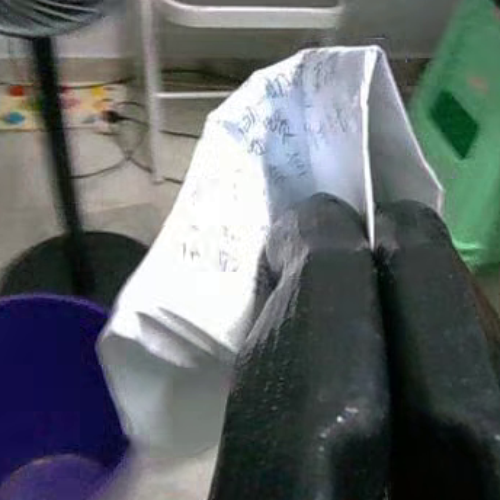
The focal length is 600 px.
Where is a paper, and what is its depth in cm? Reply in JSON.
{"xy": [317, 122], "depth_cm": 11.3}
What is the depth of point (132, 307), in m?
0.087
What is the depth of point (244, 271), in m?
0.105
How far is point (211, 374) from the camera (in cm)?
9.9
